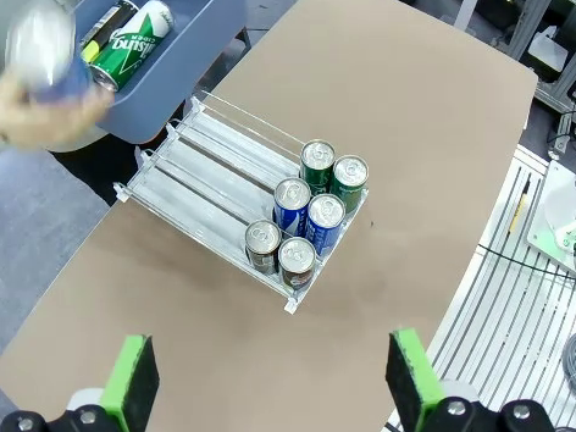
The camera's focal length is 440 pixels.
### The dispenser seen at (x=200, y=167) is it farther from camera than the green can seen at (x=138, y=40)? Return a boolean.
true

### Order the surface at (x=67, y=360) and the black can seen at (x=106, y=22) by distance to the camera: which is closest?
The black can seen at (x=106, y=22) is closer.

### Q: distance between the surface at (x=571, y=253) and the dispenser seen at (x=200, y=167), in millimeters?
Roughly 826mm in a straight line.

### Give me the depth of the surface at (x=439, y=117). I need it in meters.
It's 0.844m away.

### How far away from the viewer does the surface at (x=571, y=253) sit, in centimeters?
85.5cm or so.

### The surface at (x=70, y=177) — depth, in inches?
The surface at (x=70, y=177) sits about 69.9in away.

